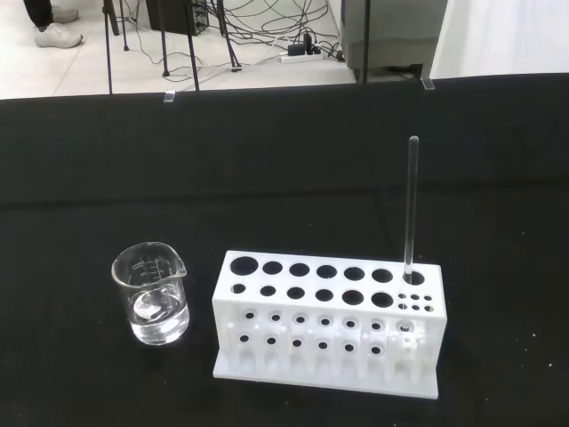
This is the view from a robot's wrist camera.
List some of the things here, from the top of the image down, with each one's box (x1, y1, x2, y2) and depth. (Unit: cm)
white shoe: [52, 6, 79, 24], 348.6 cm
white shoe: [35, 23, 83, 48], 324.2 cm
white power strip: [281, 52, 325, 64], 310.3 cm
glass stirring rod: [404, 136, 420, 284], 46.1 cm
glass beaker: [111, 242, 189, 345], 60.7 cm

